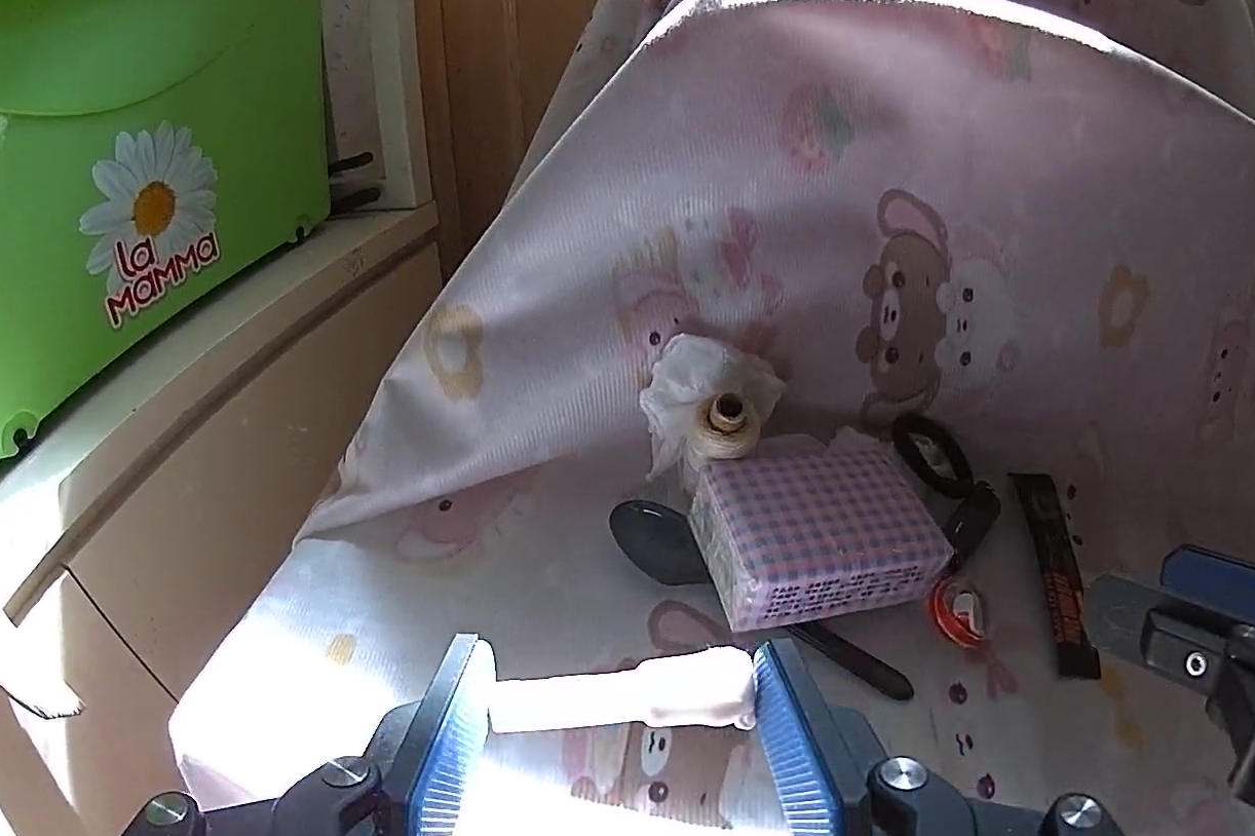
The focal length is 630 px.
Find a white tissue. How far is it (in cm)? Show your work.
Position in the image: (694, 370)
Edge pixels: (645, 388), (755, 441)
Apparent size = √((755 - 645)² + (441 - 388)²) = 122 px
Physical size ≈ 4.2 cm
Depth = focal length × physical size / apparent size = 630 × 4.2 / 122 = 21.7 cm
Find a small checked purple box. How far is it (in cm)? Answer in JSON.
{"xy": [826, 532], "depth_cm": 18.3}
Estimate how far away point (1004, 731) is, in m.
0.161
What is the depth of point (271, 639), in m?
0.191
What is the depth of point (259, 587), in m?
0.400
